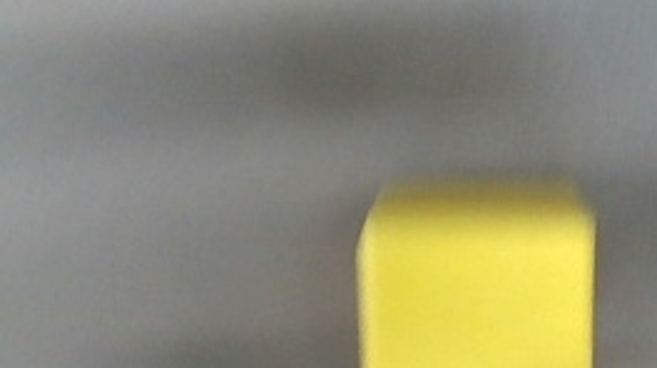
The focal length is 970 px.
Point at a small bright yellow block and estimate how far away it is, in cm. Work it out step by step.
Position in the image: (474, 272)
Edges: (362, 320), (591, 320)
Apparent size = 591 − 362 = 229 px
Actual size ≈ 4.9 cm
Depth = focal length × actual size / apparent size = 970 × 4.9 / 229 = 20.8 cm
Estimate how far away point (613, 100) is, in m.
0.240
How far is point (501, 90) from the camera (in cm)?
24.0
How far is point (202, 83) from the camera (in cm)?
24.1
